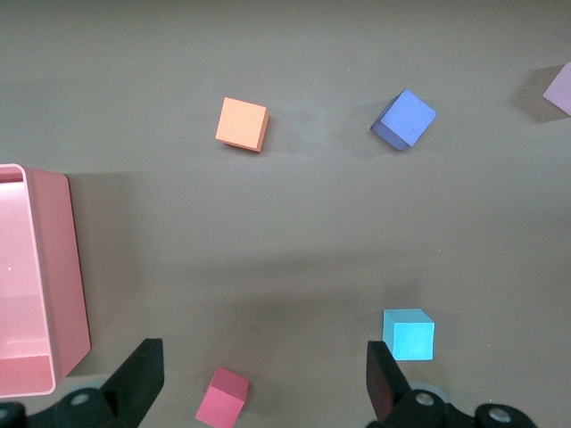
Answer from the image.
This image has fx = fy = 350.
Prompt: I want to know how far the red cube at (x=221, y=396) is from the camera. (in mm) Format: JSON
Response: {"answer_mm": 523}

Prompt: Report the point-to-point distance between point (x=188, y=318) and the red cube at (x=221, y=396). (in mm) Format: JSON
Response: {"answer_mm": 132}

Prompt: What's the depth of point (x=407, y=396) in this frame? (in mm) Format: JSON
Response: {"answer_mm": 108}

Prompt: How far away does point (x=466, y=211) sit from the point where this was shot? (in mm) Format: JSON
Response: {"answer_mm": 557}

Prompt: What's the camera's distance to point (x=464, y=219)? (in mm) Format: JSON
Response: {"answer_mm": 559}

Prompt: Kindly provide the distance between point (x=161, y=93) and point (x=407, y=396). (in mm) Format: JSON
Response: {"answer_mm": 553}

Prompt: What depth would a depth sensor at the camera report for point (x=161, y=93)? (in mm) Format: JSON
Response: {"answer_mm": 540}

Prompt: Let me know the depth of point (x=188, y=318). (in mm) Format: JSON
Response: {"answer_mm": 573}

